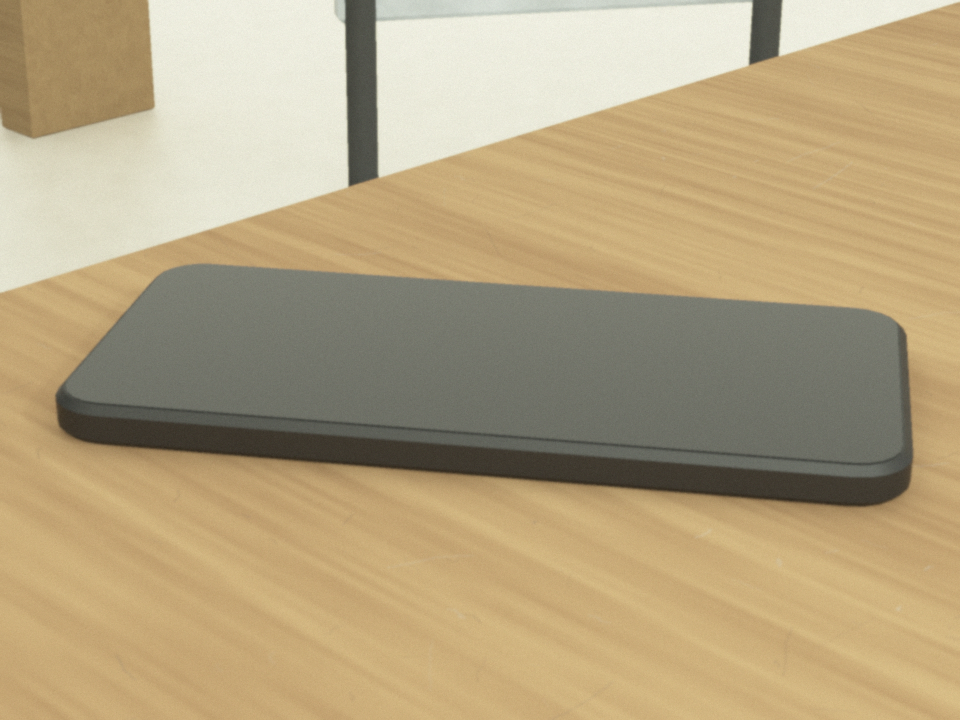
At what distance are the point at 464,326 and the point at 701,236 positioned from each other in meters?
0.09

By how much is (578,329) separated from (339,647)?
113mm

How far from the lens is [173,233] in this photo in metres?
3.07

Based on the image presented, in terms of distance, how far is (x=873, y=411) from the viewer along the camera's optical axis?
14.40 inches

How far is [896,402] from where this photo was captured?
14.55 inches

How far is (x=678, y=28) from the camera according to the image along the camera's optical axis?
4.22 meters

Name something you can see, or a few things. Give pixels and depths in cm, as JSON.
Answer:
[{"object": "phone", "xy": [506, 383], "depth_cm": 37.6}]

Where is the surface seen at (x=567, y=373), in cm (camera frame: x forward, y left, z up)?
(38.0, -1.6, -0.3)

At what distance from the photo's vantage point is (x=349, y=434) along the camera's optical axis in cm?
35.9

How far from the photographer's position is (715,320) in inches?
15.93

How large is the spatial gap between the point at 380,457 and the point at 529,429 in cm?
2.7

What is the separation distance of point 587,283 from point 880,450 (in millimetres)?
110

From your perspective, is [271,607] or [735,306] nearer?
[271,607]

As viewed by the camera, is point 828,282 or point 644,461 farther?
point 828,282

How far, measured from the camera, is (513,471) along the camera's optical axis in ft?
1.17

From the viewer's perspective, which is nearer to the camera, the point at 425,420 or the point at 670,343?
the point at 425,420

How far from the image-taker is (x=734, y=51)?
13.311ft

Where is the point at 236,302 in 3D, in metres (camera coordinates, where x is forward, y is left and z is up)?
(0.412, 0.050, 0.012)
